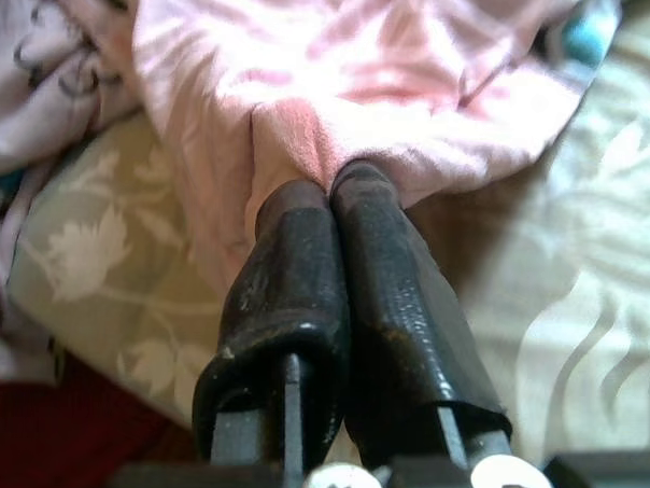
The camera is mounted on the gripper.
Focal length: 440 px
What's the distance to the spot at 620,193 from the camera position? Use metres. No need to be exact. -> About 0.19 metres from the camera.
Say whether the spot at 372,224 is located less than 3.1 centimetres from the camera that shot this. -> no
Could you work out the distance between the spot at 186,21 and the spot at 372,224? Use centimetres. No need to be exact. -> The distance is about 21 centimetres.
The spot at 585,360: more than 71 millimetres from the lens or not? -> yes
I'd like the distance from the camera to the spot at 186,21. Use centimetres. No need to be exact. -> Around 23 centimetres.
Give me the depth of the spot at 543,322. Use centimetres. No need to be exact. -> Close to 17 centimetres.
